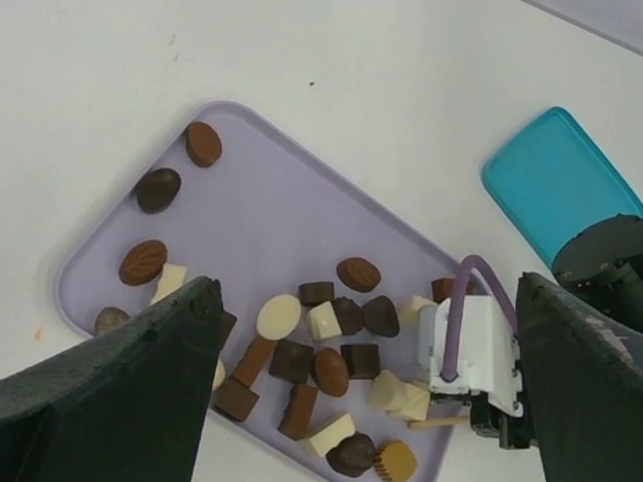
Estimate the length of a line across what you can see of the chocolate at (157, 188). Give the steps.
True size ≈ 3.5 cm
Opposite edges: (139, 207), (175, 171)
Size in pixels = √((175 - 139)² + (207 - 171)²) = 51 px
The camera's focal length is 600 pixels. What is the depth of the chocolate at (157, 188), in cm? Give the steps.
Distance from the camera = focal length · true size / size in pixels = 600 · 3.5 / 51 = 41.2 cm
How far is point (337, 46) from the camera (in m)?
0.588
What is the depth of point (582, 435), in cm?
10.2
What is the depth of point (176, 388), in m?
0.113
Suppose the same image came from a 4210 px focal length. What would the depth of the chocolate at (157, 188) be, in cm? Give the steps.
Distance from the camera = focal length · true size / size in pixels = 4210 · 3.5 / 51 = 288.9 cm
